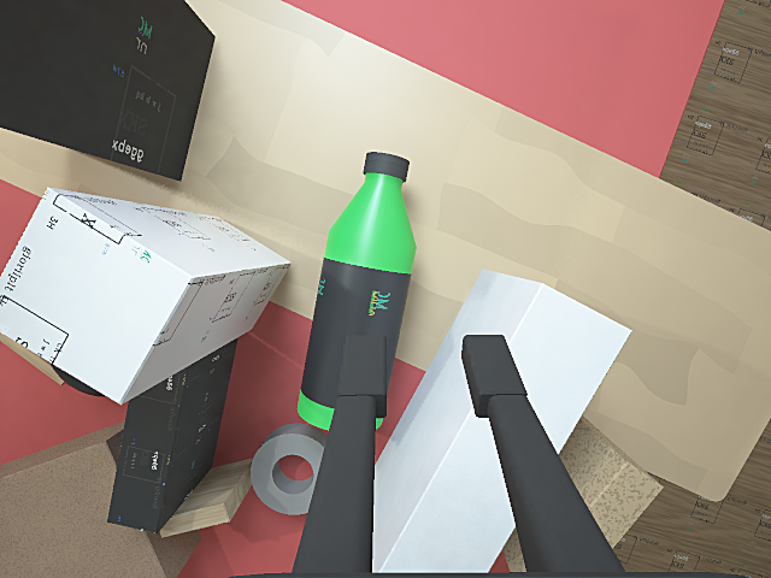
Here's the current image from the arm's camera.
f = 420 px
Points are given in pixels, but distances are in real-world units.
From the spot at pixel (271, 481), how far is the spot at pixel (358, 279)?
17.9 cm

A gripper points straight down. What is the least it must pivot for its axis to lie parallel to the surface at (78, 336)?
90°

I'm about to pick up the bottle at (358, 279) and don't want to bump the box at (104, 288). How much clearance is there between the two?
2.9 cm

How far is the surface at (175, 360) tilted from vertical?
0°

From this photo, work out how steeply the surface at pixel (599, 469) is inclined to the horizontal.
90°

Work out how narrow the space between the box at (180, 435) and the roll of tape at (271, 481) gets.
3.5 cm

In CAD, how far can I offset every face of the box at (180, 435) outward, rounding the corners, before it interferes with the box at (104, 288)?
0.4 cm

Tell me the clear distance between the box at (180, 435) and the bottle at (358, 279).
6.0 cm

